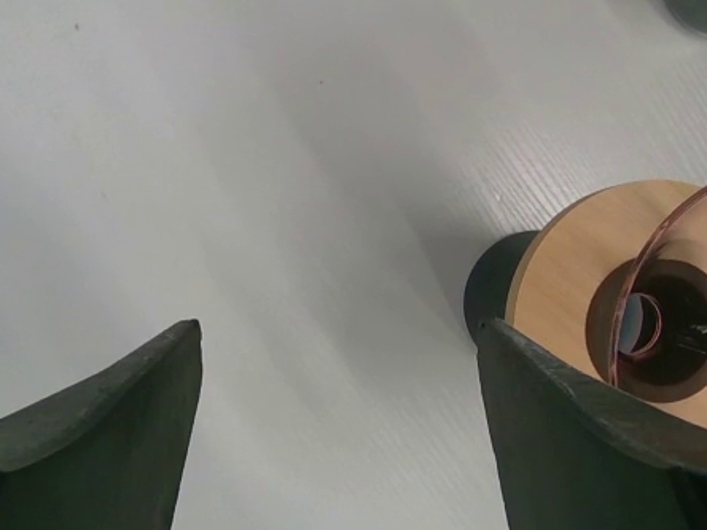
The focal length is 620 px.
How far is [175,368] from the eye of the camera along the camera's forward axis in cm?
12.6

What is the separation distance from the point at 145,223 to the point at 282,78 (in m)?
0.122

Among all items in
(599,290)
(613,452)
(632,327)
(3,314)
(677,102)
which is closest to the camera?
(613,452)

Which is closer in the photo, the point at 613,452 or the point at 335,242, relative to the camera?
the point at 613,452

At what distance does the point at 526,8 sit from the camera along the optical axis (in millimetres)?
391

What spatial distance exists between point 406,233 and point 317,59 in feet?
0.396

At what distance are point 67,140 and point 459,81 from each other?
0.243 meters

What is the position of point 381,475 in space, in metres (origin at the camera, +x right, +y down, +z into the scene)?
(0.017, 0.130, 0.386)

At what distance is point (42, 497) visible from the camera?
7.2cm

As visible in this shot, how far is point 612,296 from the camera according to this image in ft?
0.810

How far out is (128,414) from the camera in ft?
0.325

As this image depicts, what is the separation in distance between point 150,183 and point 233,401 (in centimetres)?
14.2

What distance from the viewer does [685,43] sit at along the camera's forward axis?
39.9 cm

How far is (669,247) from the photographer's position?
0.812ft

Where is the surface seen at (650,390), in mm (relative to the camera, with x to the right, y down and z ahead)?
(120, 51, 250)

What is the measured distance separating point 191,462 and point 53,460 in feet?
1.061

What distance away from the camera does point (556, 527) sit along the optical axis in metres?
0.097

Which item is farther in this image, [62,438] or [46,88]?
[46,88]

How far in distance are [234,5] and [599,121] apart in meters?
0.240

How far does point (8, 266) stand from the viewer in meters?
0.369

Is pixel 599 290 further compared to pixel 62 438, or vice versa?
pixel 599 290

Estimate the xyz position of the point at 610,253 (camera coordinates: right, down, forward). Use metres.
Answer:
(0.102, -0.004, 0.247)

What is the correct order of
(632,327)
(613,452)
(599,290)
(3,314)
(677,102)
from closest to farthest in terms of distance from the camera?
(613,452) → (599,290) → (632,327) → (3,314) → (677,102)
